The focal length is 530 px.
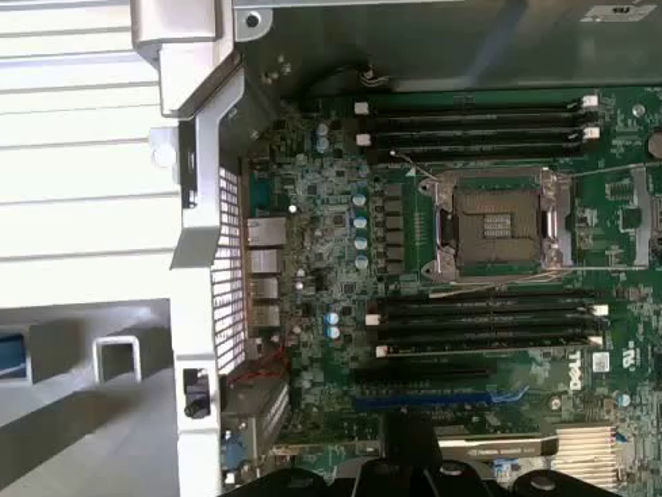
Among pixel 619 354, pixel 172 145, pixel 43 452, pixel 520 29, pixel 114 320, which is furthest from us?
pixel 114 320

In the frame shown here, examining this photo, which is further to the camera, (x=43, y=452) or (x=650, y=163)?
(x=650, y=163)

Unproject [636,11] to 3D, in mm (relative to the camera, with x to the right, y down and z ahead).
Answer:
(140, -109, 237)

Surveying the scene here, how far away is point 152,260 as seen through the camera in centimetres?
38.2

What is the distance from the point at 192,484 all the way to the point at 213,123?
0.480 feet

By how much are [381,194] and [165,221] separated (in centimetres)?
15.2

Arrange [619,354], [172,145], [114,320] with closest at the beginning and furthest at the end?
[172,145], [619,354], [114,320]

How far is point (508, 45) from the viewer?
28.1cm

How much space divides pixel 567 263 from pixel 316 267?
0.552 feet

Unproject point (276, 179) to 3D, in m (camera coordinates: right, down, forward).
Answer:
(-0.036, -0.046, 0.365)

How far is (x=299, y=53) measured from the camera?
27.6cm

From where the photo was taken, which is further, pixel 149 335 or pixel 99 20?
pixel 99 20

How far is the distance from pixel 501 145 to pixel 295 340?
0.624ft

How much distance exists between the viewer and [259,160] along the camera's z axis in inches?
14.33

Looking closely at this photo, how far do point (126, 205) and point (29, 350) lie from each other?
0.370 ft

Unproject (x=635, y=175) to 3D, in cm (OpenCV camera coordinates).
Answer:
(20.6, -5.0, 34.8)

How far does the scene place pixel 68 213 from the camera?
0.39 m

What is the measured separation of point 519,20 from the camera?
24.0 centimetres

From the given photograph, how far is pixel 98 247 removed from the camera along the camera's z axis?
0.39 meters

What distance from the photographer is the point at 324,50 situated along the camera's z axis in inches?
10.94

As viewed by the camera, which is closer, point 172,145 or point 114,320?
point 172,145

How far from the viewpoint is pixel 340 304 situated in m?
0.36

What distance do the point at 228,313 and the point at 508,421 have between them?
17.5cm
